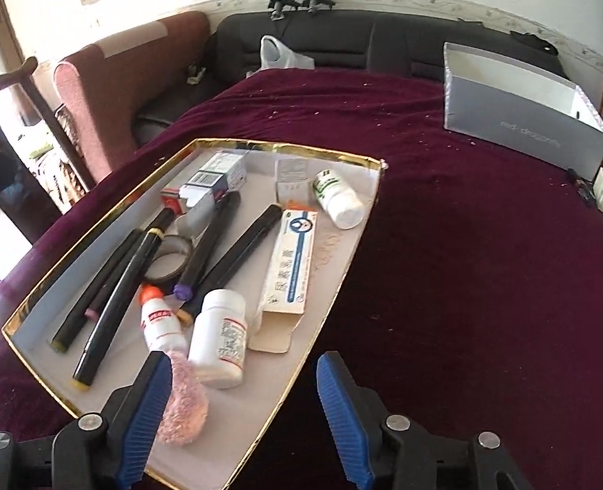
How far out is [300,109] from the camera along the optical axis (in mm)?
515

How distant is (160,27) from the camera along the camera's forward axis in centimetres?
124.6

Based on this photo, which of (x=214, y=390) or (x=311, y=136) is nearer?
(x=214, y=390)

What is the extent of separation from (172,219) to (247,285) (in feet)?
0.401

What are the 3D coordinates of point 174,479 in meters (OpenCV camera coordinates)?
(-0.070, 0.139, 0.146)

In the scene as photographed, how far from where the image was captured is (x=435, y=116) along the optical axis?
0.487m

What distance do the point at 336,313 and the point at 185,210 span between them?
0.185 metres

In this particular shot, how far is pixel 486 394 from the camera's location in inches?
7.23

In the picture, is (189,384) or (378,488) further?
(189,384)

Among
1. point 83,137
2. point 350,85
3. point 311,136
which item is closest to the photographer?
point 311,136

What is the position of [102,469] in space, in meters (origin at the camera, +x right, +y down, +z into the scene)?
(-0.043, 0.051, 0.050)

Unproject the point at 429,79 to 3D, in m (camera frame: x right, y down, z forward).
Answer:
(0.590, -0.732, 1.237)

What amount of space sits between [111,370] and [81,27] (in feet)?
9.075

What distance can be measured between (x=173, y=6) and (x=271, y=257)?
81.71 inches

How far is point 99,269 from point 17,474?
0.882ft

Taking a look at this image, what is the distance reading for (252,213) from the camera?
12.65 inches

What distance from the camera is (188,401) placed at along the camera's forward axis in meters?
0.152

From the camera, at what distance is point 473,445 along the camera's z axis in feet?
0.214

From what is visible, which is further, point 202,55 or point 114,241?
point 202,55

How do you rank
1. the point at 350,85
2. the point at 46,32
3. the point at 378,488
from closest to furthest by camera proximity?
the point at 378,488 < the point at 350,85 < the point at 46,32

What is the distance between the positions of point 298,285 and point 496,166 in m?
0.351

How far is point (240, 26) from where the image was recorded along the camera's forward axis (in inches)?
54.50

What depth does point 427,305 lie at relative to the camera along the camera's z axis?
0.784ft
